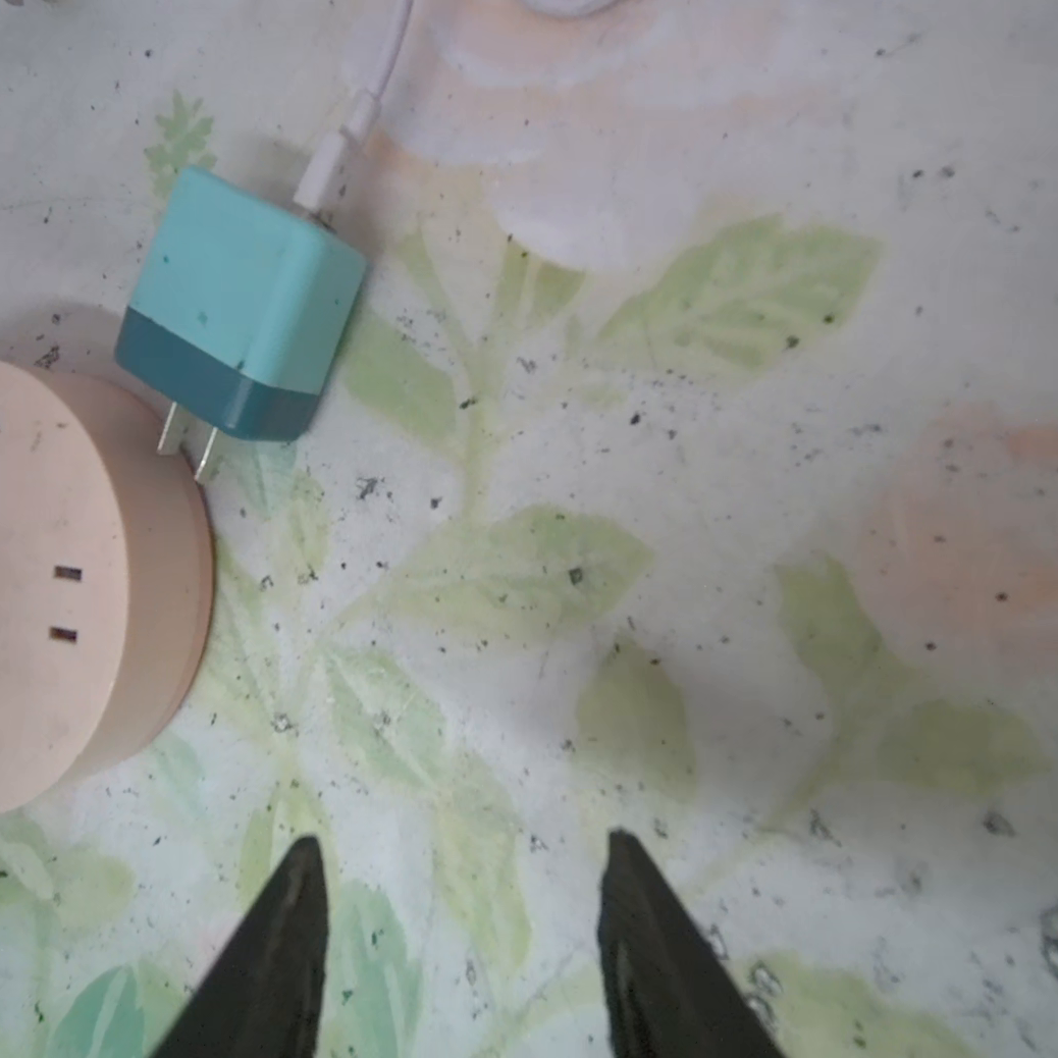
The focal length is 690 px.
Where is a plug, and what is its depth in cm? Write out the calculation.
Pixel: (241, 304)
Edge pixels: (132, 296), (328, 374)
Size in pixels = √((328 - 132)² + (374 - 296)²) = 211 px
Real size ≈ 4.4 cm
Distance = focal length × real size / size in pixels = 690 × 4.4 / 211 = 14.4 cm
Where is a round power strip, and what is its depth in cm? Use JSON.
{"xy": [9, 567], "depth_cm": 15.6}
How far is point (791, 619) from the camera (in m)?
0.135
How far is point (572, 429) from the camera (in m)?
0.148
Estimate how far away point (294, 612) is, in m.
0.167
